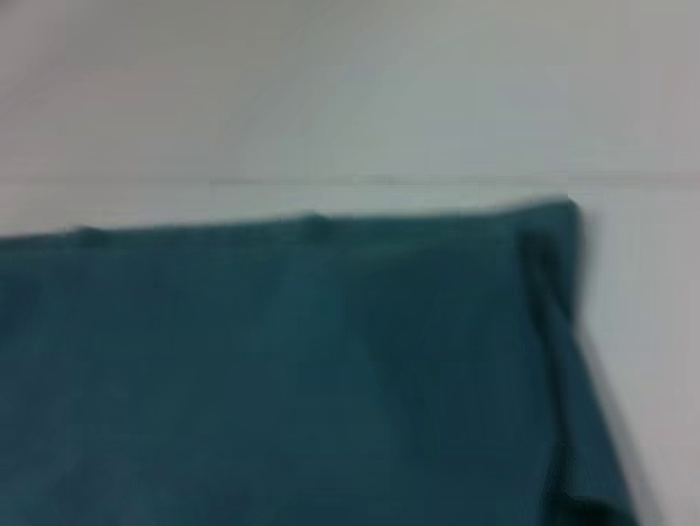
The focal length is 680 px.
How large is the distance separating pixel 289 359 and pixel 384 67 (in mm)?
274

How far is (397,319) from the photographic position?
1.169 feet

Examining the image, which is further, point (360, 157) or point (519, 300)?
point (360, 157)

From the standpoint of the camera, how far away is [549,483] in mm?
276

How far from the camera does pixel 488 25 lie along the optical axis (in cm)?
52.6

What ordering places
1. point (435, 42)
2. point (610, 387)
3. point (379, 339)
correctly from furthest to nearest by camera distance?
point (435, 42), point (379, 339), point (610, 387)

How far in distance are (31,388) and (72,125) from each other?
12.16 inches

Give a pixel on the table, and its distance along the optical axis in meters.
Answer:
(644,285), 0.328 meters

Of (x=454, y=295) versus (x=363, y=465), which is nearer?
(x=363, y=465)

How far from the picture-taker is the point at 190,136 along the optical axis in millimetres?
559

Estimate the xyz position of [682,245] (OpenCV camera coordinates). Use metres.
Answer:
(0.164, -0.009, 0.337)

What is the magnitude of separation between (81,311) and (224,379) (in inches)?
5.42

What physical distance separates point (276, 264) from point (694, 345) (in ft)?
0.761

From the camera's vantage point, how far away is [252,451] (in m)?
0.330

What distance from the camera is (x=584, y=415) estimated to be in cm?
29.3

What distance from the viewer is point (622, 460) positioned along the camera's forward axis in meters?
0.277

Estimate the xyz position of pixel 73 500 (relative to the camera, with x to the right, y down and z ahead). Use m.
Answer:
(-0.139, 0.120, 0.346)

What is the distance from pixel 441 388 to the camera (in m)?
0.320
